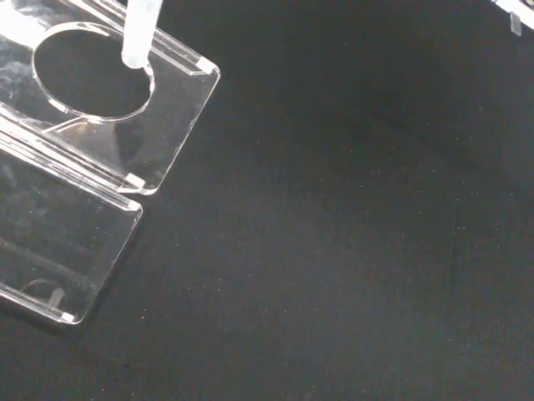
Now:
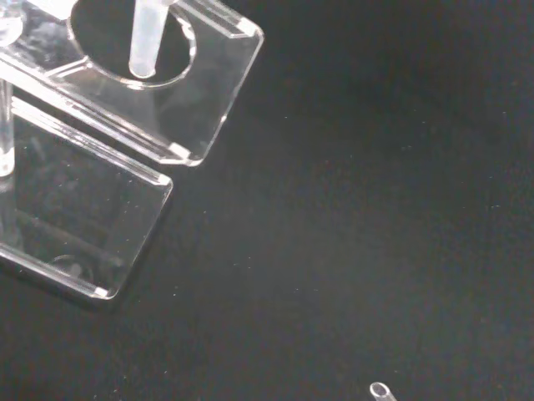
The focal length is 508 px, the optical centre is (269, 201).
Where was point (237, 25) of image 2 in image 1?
[196, 63]
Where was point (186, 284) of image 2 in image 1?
[155, 308]
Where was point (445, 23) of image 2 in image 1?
[412, 54]
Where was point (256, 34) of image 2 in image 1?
[214, 72]
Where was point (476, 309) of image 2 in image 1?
[441, 330]
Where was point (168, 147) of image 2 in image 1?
[125, 177]
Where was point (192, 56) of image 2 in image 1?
[151, 91]
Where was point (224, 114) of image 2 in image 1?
[180, 146]
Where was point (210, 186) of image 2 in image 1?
[181, 211]
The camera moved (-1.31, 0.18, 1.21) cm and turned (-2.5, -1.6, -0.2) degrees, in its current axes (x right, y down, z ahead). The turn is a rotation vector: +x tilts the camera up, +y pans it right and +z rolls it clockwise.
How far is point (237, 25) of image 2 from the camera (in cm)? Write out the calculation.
Same point in image 1: (196, 63)
Lens distortion: small
Corrected for the turn = (196, 63) rotated by (2.5, 1.6, 0.2) degrees = (210, 39)
Disparity in x = 210 − 237 = -27 px
Pixels from centre = 210 − 269 = -59 px
Depth = (focal length × move right − pixels from centre × move ahead) ÷ disparity = (508 × (-1.31) − (-59) × 1.21) ÷ (-27) = (-665.48 − (-71.39)) ÷ (-27) = -594.09 ÷ (-27) = 22.0 cm
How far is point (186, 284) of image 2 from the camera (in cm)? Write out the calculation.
Same point in image 1: (155, 308)
Lens distortion: small
Corrected for the turn = (155, 308) rotated by (2.5, 1.6, 0.2) degrees = (170, 284)
Disparity in x = 170 − 186 = -16 px
Pixels from centre = 170 − 269 = -99 px
Depth = (focal length × move right − pixels from centre × move ahead) ÷ disparity = (508 × (-1.31) − (-99) × 1.21) ÷ (-16) = (-665.48 − (-119.79)) ÷ (-16) = -545.69 ÷ (-16) = 34.1 cm
